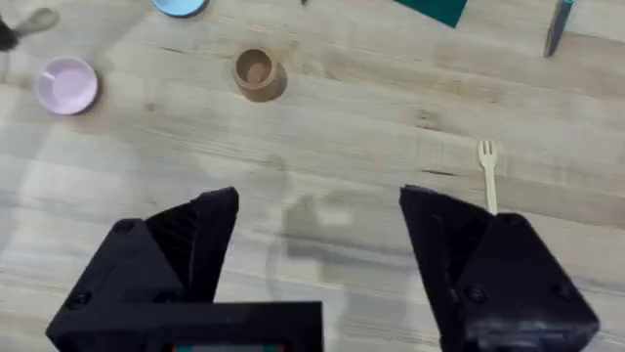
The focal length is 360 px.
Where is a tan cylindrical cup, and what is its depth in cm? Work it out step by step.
Position in the image: (259, 73)
Edges: (239, 53), (276, 97)
Span in pixels = sqrt((276 - 239)**2 + (97 - 53)**2) = 57 px
Actual span ~ 7.3 cm
Distance = focal length * actual span / span in pixels = 360 * 7.3 / 57 = 46.1 cm
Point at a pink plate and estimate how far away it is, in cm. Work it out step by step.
Position in the image: (68, 78)
Edges: (36, 86), (97, 86)
Span in pixels = 97 - 36 = 61 px
Actual span ~ 7.8 cm
Distance = focal length * actual span / span in pixels = 360 * 7.8 / 61 = 46.0 cm
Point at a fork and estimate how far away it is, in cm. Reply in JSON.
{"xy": [486, 150], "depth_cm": 49.7}
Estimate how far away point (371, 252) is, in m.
0.48
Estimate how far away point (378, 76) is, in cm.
50.3
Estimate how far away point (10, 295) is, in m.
0.45
